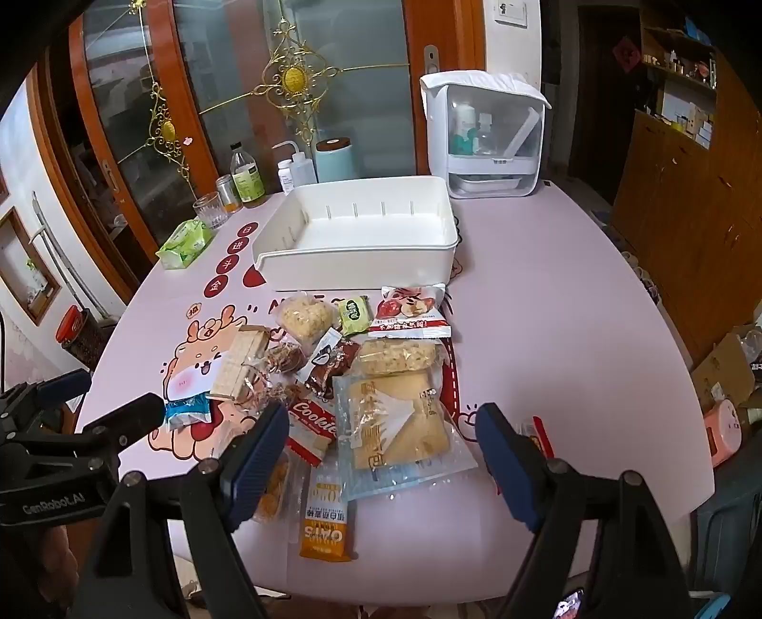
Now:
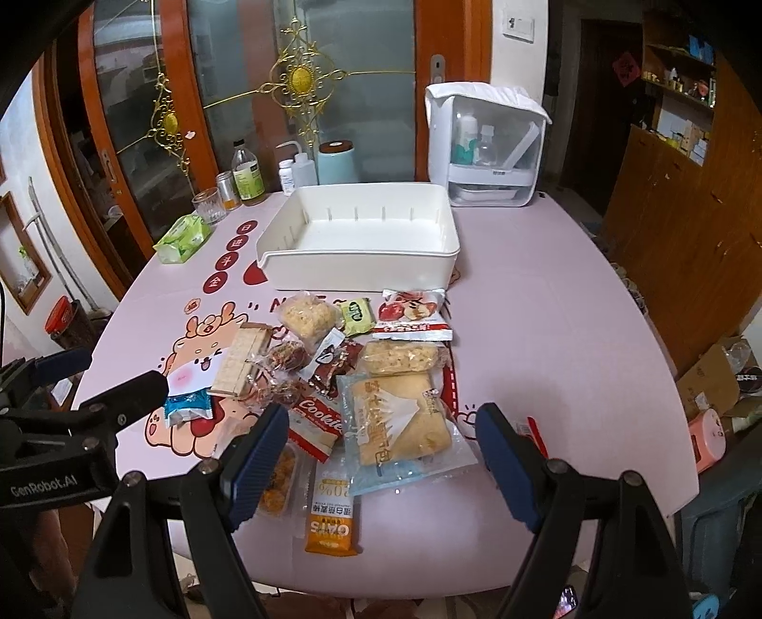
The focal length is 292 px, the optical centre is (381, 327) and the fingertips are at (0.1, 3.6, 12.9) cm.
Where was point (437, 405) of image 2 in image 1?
[435, 406]
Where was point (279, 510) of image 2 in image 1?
[272, 515]
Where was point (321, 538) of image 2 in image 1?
[315, 543]
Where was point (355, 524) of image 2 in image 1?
[349, 530]
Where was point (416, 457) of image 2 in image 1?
[413, 461]
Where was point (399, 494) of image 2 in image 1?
[395, 500]
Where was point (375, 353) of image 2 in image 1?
[370, 353]
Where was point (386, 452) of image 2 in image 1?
[379, 456]
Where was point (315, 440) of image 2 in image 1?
[308, 444]
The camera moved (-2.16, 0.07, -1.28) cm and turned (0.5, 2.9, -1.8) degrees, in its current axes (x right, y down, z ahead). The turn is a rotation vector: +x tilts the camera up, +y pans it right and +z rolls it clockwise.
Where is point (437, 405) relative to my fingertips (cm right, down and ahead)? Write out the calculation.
Same point in image 1: (435, 406)
Lens distortion: small
With the camera's turn undone = (435, 406) rotated by (-0.5, -2.9, 1.8) degrees = (417, 410)
Parallax in x = 417 - 437 = -20 px
Pixels from centre = 417 - 381 = 36 px
Depth = (focal length · move right - pixels from centre · move ahead) / parallax = (292 · (-2.16) - 36 · (-1.28)) / (-20) = (-630.72 - (-46.08)) / (-20) = -584.64 / (-20) = 29.2 cm
Right of the camera ≈ 5.8 cm
Down from the camera ≈ 8.1 cm
Offset = (right, down, depth) - fingertips = (5.8, 8.1, 29.2) - (0.1, 3.6, 12.9) = (5.7, 4.5, 16.3) cm
Is that point where the fingertips would close? no
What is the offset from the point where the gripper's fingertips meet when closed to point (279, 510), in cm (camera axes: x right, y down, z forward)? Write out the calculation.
Same point in image 1: (272, 515)
Lens distortion: too large to triangulate
Depth by eye ≈ 22.3 cm
Right of the camera ≈ -9.6 cm
Down from the camera ≈ 17.2 cm
Offset = (right, down, depth) - fingertips = (-9.6, 17.2, 22.3) - (0.1, 3.6, 12.9) = (-9.7, 13.6, 9.4) cm
Is that point where the fingertips would close? no
